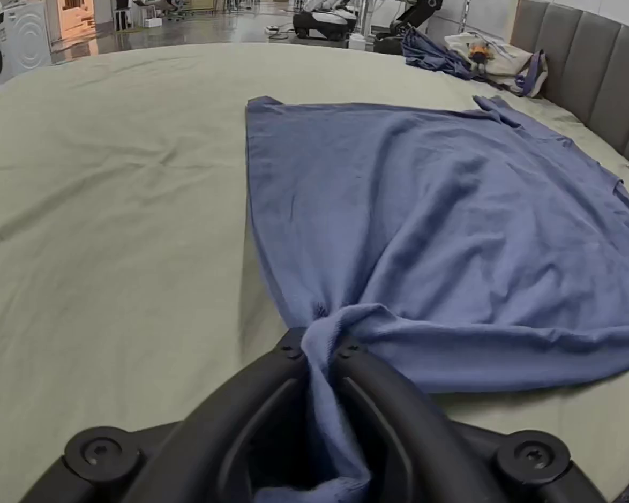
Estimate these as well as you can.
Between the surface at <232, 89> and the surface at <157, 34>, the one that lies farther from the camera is the surface at <157, 34>.
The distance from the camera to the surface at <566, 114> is six hundred thirty millimetres.
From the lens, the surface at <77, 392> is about one hundred thirty-two millimetres away.
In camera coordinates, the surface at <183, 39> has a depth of three thousand three hundred twenty-five millimetres.
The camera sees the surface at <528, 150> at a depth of three hundred eighty-two millimetres.
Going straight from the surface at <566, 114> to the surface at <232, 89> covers nine hundred fourteen millimetres.
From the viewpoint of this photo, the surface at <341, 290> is one hundred ninety millimetres away.
